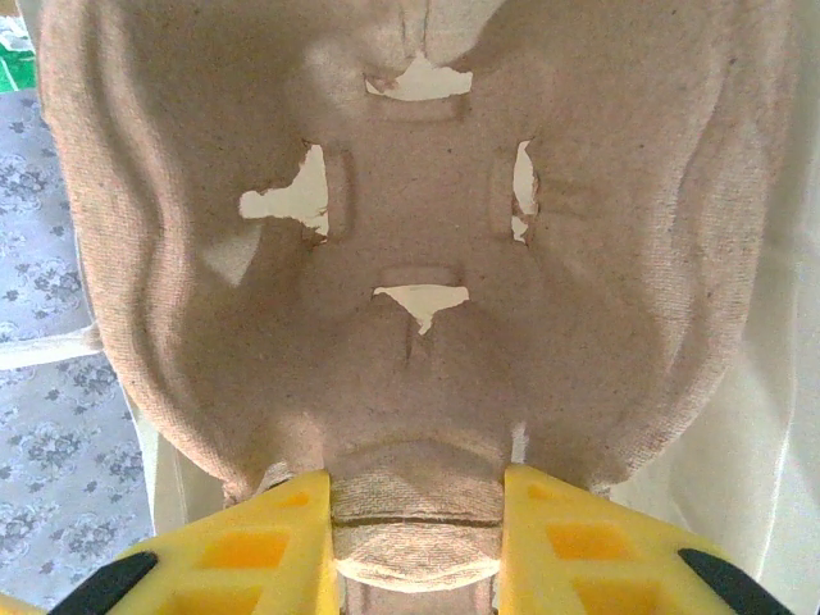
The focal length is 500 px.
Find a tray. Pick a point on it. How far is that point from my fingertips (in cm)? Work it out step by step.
Where the fingertips would meet: pixel (417, 497), depth ≈ 9.3 cm
Tray: pixel (410, 244), depth ≈ 11.5 cm
Ahead = object depth - fingertip depth = 11.5 - 9.3 = 2.2 cm
Right of the fingertips ≈ -0.1 cm
Down from the fingertips ≈ -5.0 cm
Straight-line distance = sqrt(ahead^2 + right^2 + down^2) = sqrt(2.2^2 + (-0.1)^2 + (-5.0)^2) = 5.5 cm
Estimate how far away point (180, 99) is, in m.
0.08
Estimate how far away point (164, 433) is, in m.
0.09
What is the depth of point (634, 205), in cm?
8.2
